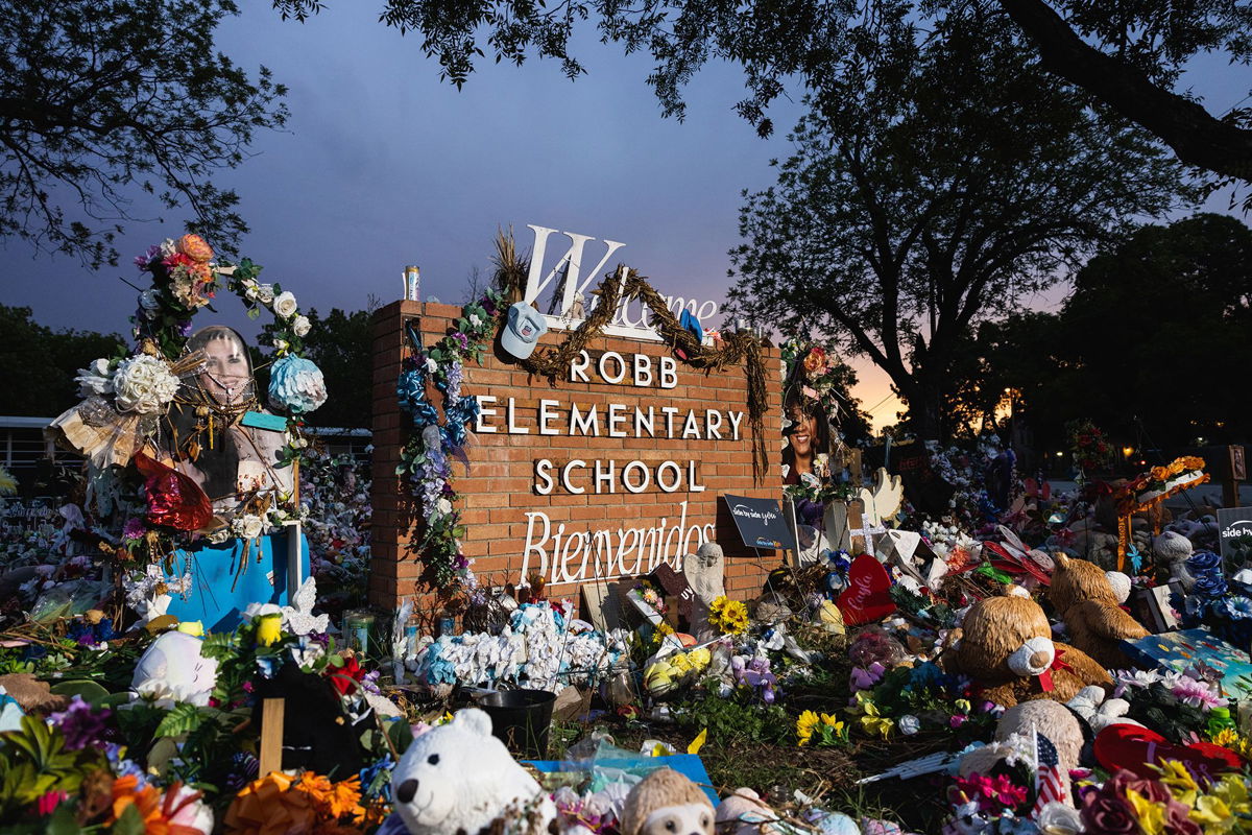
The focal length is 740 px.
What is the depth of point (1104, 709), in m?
3.094
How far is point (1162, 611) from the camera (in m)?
4.754
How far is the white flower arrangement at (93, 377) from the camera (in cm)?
377.1
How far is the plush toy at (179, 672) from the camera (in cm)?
253.5
